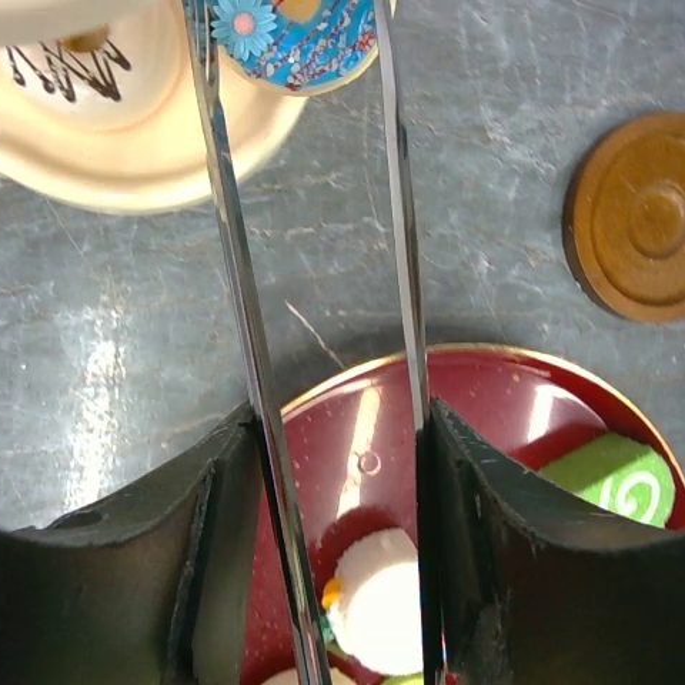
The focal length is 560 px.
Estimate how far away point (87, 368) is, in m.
0.247
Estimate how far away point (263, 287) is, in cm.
26.0
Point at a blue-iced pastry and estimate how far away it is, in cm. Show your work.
Pixel: (294, 36)
Edges: (221, 47), (376, 47)
Apparent size = 376 − 221 = 155 px
True size ≈ 5.1 cm
Depth = focal length × true size / apparent size = 560 × 5.1 / 155 = 18.4 cm
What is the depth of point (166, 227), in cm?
24.7
